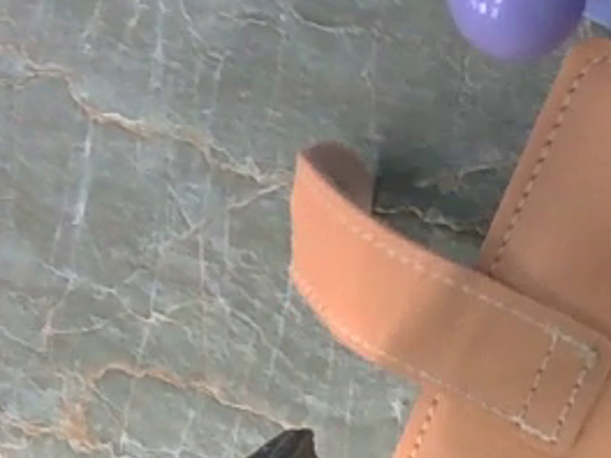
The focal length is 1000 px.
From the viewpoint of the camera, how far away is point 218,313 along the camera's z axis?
21.9 cm

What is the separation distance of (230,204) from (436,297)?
66 millimetres

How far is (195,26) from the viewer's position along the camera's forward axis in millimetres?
227

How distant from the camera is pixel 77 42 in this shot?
251mm

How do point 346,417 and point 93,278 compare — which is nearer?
point 346,417

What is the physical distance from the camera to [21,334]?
10.19 inches

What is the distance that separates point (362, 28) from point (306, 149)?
2.7cm

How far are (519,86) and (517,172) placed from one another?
0.02 metres

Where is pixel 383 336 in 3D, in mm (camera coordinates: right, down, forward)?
(13, 18, 170)

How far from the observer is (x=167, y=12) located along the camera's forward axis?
0.764 ft

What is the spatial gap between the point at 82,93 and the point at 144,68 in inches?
0.79

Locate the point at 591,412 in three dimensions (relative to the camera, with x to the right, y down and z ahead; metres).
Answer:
(0.047, 0.030, 0.158)

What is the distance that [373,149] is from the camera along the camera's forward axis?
196mm

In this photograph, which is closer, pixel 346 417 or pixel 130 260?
pixel 346 417

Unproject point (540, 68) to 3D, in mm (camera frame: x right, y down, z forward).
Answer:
(41, -28, 174)

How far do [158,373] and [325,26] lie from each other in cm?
8.4

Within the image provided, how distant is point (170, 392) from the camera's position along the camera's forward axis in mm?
227

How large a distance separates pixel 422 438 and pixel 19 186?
5.06 inches

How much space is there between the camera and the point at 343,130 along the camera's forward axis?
7.92 inches

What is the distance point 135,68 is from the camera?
0.782 feet
